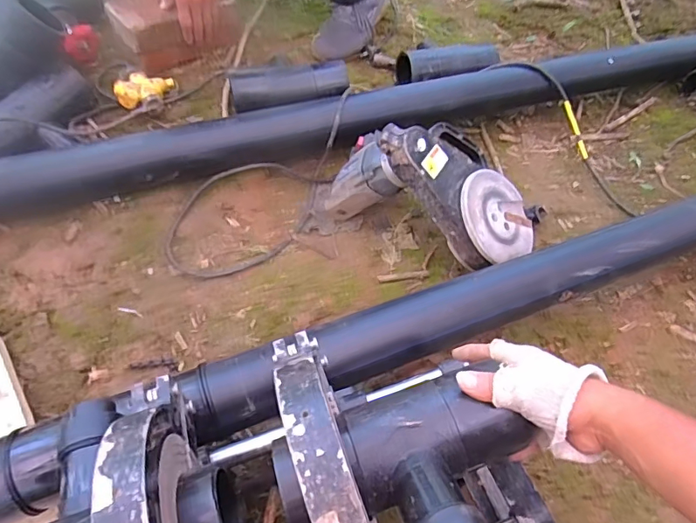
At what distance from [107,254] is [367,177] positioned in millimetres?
439

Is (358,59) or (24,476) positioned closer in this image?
(24,476)

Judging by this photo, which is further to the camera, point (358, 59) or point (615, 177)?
point (358, 59)

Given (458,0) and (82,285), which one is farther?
(458,0)

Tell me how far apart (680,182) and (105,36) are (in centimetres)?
128.3

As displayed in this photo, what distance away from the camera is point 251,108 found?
95.3 cm

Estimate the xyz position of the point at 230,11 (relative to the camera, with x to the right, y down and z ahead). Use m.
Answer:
(-0.244, -0.526, 1.056)

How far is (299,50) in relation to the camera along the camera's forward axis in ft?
3.66

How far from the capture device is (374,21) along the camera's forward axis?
1188 mm

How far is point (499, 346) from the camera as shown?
477 mm

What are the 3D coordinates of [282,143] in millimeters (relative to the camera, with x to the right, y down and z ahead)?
(-118, -215, 911)

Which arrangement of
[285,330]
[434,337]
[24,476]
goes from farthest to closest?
1. [285,330]
2. [434,337]
3. [24,476]

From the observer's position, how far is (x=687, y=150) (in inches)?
40.98

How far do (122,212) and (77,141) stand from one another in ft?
0.55

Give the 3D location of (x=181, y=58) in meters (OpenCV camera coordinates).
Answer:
(-0.345, -0.423, 1.053)

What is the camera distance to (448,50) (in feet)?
3.46

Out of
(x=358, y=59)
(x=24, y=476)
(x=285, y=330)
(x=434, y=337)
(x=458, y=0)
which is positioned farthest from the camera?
(x=458, y=0)

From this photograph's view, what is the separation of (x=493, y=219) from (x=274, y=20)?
2.470 ft

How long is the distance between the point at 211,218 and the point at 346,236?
9.35 inches

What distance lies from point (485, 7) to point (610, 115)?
49.1 cm

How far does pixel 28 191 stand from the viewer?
86.0 centimetres

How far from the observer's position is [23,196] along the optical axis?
85.8cm

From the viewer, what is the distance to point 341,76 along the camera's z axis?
3.165ft
